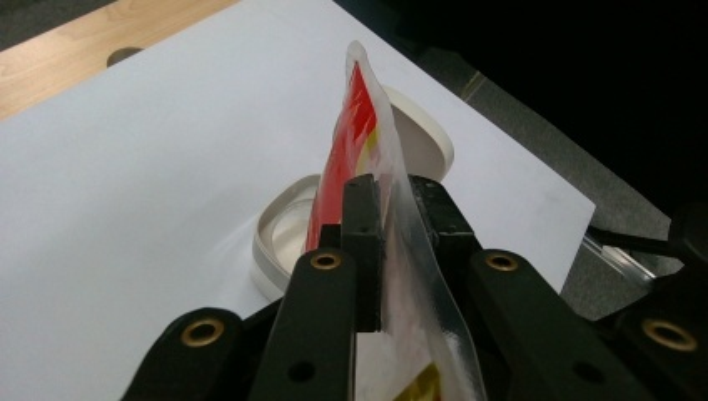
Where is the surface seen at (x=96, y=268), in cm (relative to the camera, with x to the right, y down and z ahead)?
(-20.1, 5.4, 28.1)

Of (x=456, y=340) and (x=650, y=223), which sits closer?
(x=456, y=340)

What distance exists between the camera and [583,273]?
1.218 meters

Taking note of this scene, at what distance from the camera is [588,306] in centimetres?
117.2

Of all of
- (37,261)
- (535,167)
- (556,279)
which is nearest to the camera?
(37,261)

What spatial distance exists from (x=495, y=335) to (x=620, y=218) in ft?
5.218

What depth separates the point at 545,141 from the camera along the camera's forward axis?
1.401m

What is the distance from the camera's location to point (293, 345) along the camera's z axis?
0.055 m

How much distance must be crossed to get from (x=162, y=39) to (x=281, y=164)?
8.63 inches

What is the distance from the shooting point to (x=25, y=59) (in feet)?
1.202

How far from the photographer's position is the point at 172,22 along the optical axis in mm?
432

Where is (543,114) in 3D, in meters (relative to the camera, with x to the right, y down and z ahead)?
(0.578, -0.257, 1.085)

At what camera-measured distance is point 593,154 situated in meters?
1.088

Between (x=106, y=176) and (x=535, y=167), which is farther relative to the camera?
(x=535, y=167)

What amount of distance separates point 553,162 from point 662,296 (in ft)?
3.482

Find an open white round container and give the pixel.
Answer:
(279,239)

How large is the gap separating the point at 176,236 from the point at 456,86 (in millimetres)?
1252

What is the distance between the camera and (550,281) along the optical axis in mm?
387
